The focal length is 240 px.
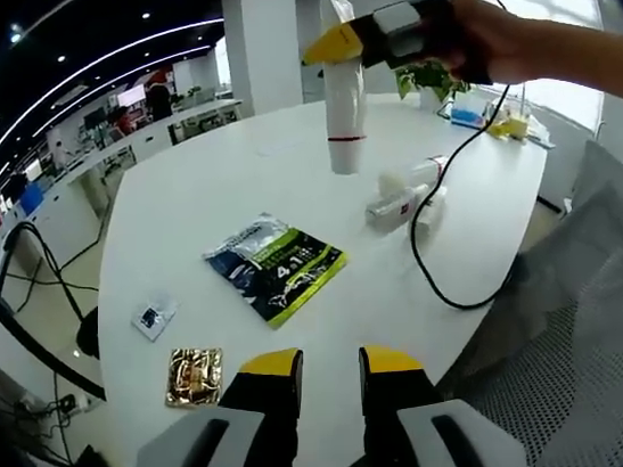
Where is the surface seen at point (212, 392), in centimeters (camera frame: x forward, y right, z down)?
(16.6, -9.1, 13.9)

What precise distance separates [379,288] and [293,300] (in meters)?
0.090

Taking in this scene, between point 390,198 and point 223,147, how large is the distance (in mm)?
598

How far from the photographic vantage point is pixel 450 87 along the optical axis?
782mm

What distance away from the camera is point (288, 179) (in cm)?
45.2

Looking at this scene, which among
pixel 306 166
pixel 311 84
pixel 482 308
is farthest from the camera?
pixel 311 84

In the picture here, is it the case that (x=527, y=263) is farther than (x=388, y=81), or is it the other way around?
(x=388, y=81)

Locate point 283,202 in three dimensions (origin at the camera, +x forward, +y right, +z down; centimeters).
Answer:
(39.0, -4.7, -5.1)

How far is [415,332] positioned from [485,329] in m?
0.077

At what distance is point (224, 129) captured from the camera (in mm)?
941

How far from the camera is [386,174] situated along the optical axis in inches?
14.06

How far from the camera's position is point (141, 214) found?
439mm

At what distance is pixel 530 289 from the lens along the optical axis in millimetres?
192

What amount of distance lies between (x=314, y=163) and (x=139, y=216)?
0.410 metres

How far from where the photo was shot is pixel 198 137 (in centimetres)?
92.0

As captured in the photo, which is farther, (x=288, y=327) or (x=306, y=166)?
(x=306, y=166)

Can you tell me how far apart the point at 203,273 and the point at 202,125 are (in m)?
4.058

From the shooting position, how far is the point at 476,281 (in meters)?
0.222

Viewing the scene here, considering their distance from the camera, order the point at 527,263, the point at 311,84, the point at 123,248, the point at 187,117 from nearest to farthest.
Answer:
the point at 527,263
the point at 123,248
the point at 187,117
the point at 311,84

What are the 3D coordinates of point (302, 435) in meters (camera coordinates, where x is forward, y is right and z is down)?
(0.136, -0.010, 0.154)

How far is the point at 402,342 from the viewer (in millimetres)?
189

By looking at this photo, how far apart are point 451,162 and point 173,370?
61.7cm

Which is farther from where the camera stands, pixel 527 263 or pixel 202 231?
pixel 202 231
